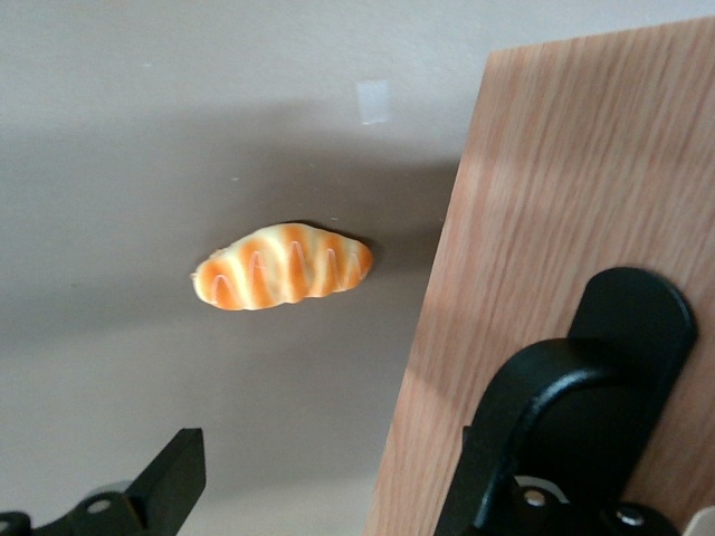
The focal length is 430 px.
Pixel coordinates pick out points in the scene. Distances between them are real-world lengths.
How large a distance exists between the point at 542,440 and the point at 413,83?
11.25 inches

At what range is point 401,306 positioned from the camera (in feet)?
1.32

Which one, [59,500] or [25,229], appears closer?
[25,229]

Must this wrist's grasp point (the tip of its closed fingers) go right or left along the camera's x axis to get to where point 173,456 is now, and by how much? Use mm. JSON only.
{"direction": "left", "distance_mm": 42}

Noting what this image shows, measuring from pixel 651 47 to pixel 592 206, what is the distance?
1.66 inches

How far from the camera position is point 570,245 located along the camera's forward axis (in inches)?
5.07

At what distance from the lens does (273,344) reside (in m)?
0.38

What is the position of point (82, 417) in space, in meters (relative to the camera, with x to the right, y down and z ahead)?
(-0.225, 0.115, 0.347)

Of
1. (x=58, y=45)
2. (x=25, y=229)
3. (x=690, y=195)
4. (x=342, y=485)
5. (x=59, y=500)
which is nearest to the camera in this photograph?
(x=690, y=195)

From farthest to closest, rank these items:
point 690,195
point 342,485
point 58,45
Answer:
1. point 342,485
2. point 58,45
3. point 690,195

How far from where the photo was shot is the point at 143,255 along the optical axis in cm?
31.7

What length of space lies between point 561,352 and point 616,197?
4.5 centimetres

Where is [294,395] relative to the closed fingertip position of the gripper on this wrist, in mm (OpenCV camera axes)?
(-50, 61, 239)

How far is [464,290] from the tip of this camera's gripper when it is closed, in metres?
0.07

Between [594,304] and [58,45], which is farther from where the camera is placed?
[58,45]

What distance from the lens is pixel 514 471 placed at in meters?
0.11

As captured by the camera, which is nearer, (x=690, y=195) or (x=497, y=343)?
(x=690, y=195)

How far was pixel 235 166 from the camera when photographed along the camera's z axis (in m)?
0.32

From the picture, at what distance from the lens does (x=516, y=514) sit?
0.10 m

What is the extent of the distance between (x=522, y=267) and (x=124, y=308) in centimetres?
29.6

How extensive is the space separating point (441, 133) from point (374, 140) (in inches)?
2.29

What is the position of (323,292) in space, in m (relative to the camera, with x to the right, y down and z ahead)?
(-0.029, 0.014, 0.340)

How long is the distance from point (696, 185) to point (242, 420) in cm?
38.1

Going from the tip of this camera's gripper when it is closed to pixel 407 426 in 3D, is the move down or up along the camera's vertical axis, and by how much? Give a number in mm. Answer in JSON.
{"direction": "down", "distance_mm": 20}

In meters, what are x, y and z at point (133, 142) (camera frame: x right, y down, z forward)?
(-0.153, -0.089, 0.290)

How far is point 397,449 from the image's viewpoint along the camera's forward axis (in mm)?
211

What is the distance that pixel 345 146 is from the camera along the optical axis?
335mm
